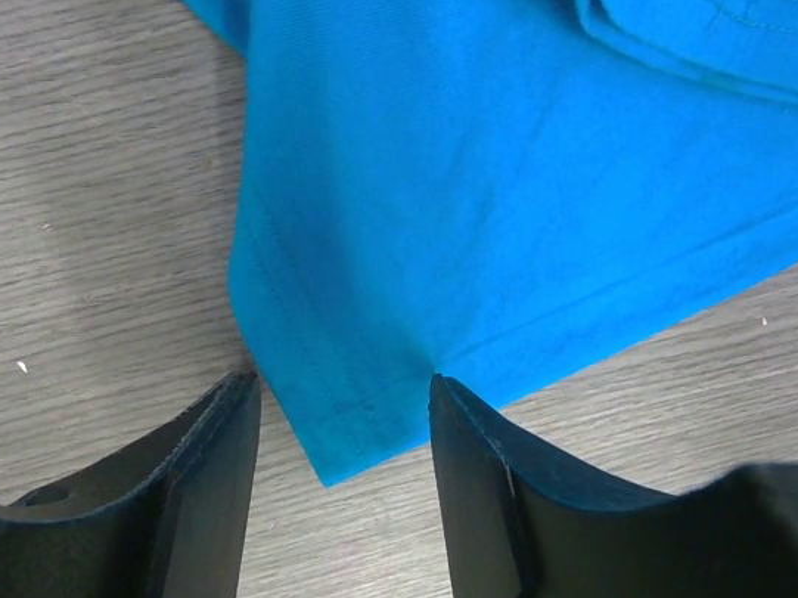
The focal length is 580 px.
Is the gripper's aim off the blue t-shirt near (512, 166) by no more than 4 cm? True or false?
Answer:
False
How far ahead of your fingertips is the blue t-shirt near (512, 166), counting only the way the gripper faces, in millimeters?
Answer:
Approx. 35 mm.
